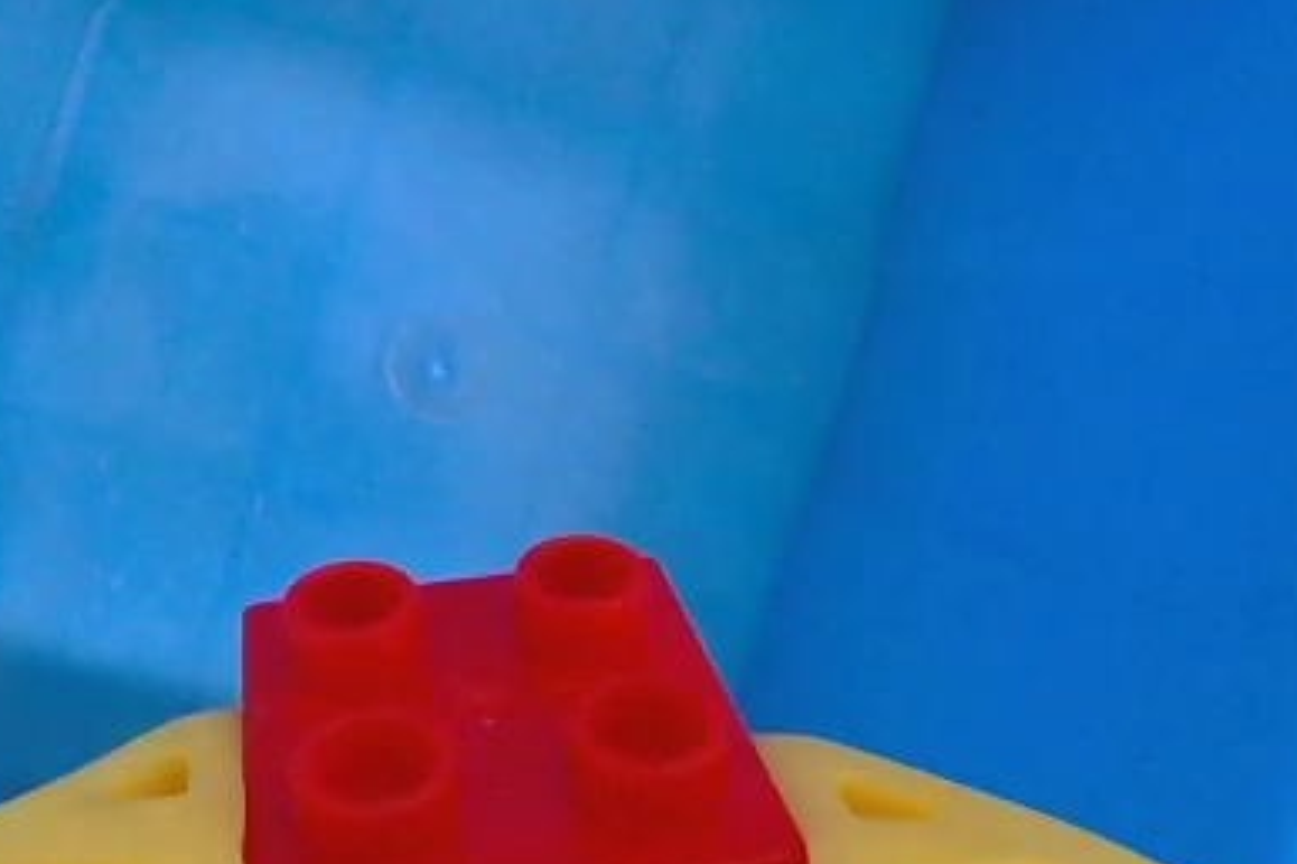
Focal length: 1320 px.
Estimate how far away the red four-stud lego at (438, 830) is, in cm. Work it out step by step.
True span ≈ 2.7 cm
Edges: (246, 830), (794, 830)
Apparent span = 794 - 246 = 548 px
Depth = focal length * true span / apparent span = 1320 * 2.7 / 548 = 6.5 cm
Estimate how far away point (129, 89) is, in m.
0.19
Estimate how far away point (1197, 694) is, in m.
0.13
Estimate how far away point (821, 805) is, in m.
0.08
